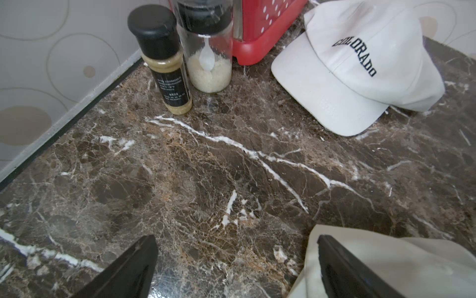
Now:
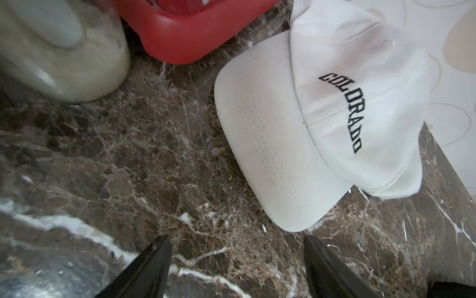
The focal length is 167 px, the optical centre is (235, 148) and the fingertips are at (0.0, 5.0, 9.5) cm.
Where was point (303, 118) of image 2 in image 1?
[328, 69]
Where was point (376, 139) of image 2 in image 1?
[388, 64]
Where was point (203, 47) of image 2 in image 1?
[263, 52]
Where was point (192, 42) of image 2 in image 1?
[258, 51]
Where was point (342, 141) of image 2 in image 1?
[360, 72]
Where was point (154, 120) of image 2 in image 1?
[246, 94]
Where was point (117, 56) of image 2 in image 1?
[230, 67]
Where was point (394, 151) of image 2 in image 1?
[404, 65]
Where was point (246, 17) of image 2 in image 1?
[279, 32]
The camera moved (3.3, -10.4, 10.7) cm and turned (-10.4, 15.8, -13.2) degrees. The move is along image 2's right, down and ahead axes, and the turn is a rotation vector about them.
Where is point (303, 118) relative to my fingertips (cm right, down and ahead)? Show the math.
Same point in image 1: (328, 69)
Lens distortion: small, but non-square pixels can throw off triangulation
Depth by eye ≈ 15.3 cm
Right of the camera ≈ 6.2 cm
Down from the camera ≈ -2.6 cm
From the fingertips = (right, down, depth) - fingertips = (6.2, -2.6, 15.3) - (0.0, 5.0, 9.5) = (6.2, -7.6, 5.8) cm
Between the fingers? no
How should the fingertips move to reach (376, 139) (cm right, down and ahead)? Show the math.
Same point in image 1: (388, 64)
Lens distortion: small, but non-square pixels can throw off triangulation
Depth by eye ≈ 15.7 cm
Right of the camera = (x - centre x) * depth / focal length = (376 - 235) * 15.7 / 167 = 13.3 cm
Down from the camera = (y - centre y) * depth / focal length = (139 - 148) * 15.7 / 167 = -0.8 cm
From the fingertips = (right, down, depth) - fingertips = (13.3, -0.8, 15.7) - (0.0, 5.0, 9.5) = (13.3, -5.8, 6.2) cm
Between the fingers? no
